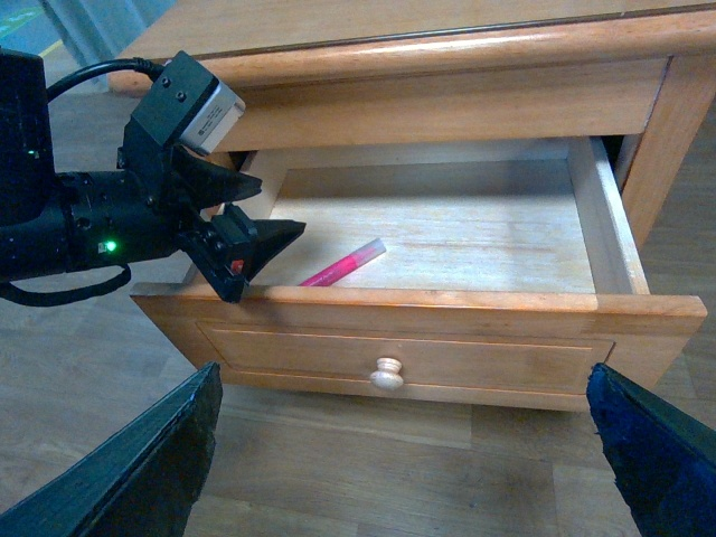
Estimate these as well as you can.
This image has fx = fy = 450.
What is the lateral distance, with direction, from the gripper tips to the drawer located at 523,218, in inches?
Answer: The lateral move that lines the hand up with the drawer located at 523,218 is 6.1 inches to the right.
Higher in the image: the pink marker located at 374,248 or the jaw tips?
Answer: The pink marker located at 374,248 is higher in the image.
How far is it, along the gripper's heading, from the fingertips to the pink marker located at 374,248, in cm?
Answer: In the gripper's forward direction, the gap from the tips to the pink marker located at 374,248 measures 32.5 centimetres.
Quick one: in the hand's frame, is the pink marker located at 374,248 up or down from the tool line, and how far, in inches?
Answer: For the arm to point straight at the pink marker located at 374,248, its up/down shift in the gripper's own frame is 5.2 inches down.
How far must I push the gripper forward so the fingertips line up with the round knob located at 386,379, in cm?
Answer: In the pointing direction, the distance still to close between the jaws and the round knob located at 386,379 is 16.7 centimetres.
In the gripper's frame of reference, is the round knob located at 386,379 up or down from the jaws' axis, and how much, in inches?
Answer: The TCP, moving up or down in the gripper's own frame to center on the round knob located at 386,379, needs to go 6.3 inches down.
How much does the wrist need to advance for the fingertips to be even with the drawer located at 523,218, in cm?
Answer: In the pointing direction, the distance still to close between the jaws and the drawer located at 523,218 is 33.6 centimetres.
